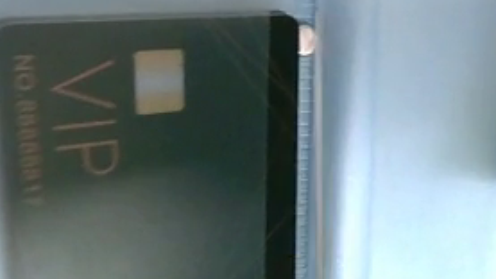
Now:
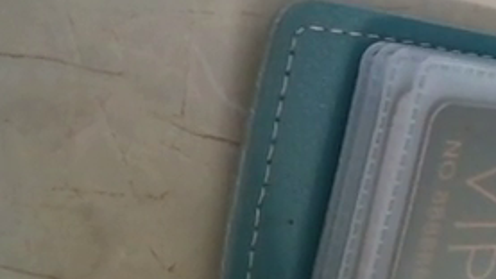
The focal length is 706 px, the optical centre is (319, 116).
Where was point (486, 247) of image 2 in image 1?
[104, 144]
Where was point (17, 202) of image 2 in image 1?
out of view
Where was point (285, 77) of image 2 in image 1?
out of view
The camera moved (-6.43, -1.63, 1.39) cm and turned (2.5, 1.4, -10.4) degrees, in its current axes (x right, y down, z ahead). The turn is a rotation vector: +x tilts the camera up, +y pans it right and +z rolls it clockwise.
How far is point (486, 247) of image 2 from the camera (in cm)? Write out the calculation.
Same point in image 1: (104, 144)
Lens distortion: small
Without the rotation = (104, 144) rotated by (-2.5, -1.4, 10.4) degrees = (80, 134)
Parallax in x = 80 - 486 = -406 px
Pixels from centre = 80 - 319 = -239 px
Depth = (focal length * move right - pixels from centre * move ahead) / parallax = (706 * (-6.43) - (-239) * 1.39) / (-406) = (-4539.58 - (-332.21)) / (-406) = -4207.37 / (-406) = 10.4 cm
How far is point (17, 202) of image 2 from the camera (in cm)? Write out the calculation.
Same point in image 1: out of view, so can't triangulate
Depth by eye ≈ 8.1 cm
